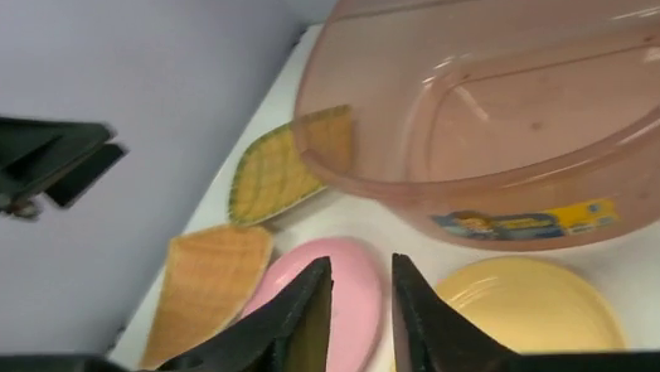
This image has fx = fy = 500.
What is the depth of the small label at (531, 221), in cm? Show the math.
True span: about 13.5 cm
Edge pixels: (446, 229), (616, 215)
Apparent span = sqrt((616 - 446)^2 + (229 - 215)^2) = 171 px
Depth = focal length * true span / apparent span = 500 * 13.5 / 171 = 39.5 cm
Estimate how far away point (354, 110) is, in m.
0.560
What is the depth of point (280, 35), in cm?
97.2
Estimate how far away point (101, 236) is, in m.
0.783
